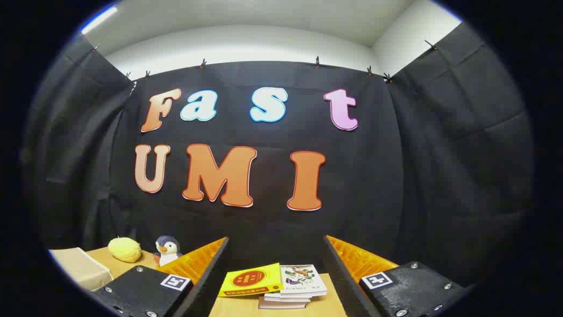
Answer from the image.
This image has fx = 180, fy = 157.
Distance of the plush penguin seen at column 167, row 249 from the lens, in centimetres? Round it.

About 48 cm.

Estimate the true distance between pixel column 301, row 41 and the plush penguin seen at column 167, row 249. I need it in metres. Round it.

Close to 1.77 m.

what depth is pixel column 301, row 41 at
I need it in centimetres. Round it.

Maybe 116 cm.

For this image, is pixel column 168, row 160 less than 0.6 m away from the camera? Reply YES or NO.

NO

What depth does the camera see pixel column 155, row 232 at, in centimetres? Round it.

Pixel column 155, row 232 sits about 73 cm away.

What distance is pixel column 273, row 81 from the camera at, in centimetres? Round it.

Depth: 92 cm.

